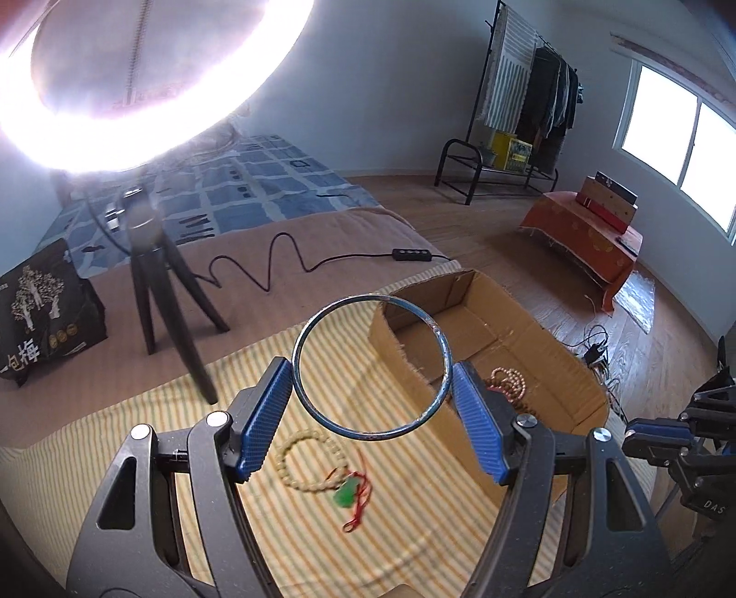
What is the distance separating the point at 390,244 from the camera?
1.630 ft

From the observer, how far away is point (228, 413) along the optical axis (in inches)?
2.90

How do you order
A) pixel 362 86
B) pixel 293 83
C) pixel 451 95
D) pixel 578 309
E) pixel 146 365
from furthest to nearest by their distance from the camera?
pixel 451 95, pixel 362 86, pixel 293 83, pixel 578 309, pixel 146 365

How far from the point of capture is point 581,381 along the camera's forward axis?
248 millimetres

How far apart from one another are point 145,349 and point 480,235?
4.686 ft

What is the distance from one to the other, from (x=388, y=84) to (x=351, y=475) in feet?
6.184

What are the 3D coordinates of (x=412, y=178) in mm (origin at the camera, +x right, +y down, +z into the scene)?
(310, -805, 1911)

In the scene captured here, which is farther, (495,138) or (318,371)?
(495,138)

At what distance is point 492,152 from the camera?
66.07 inches

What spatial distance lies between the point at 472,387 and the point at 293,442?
18.8 cm

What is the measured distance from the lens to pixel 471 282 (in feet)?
1.191

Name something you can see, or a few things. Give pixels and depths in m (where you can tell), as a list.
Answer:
- striped cloth [92, 454]
- cardboard box [543, 394]: 0.280 m
- thin metal bangle [371, 366]

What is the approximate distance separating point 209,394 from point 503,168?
2.164 m

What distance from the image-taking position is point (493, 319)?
13.65 inches

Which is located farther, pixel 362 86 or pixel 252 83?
pixel 362 86

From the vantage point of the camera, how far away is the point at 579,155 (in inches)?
82.19

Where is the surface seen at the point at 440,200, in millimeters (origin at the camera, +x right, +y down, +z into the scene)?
(438, -552, 1649)

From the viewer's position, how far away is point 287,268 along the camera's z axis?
40.4 centimetres
